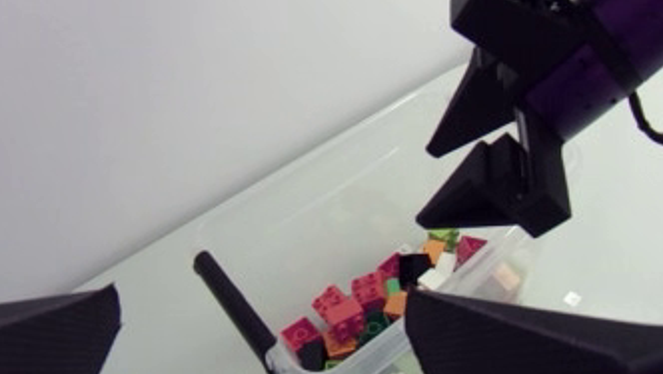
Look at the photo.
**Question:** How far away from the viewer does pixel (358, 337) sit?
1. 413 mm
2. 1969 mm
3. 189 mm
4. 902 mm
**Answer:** 1.

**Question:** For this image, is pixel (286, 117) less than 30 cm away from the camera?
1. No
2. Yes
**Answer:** 1.

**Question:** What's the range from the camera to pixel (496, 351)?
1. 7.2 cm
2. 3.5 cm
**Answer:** 1.

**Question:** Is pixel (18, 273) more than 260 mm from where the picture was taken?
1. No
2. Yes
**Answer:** 2.

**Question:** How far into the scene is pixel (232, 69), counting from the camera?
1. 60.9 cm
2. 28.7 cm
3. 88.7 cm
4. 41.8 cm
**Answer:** 1.

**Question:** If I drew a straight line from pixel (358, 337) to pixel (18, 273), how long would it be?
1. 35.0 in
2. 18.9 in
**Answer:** 2.

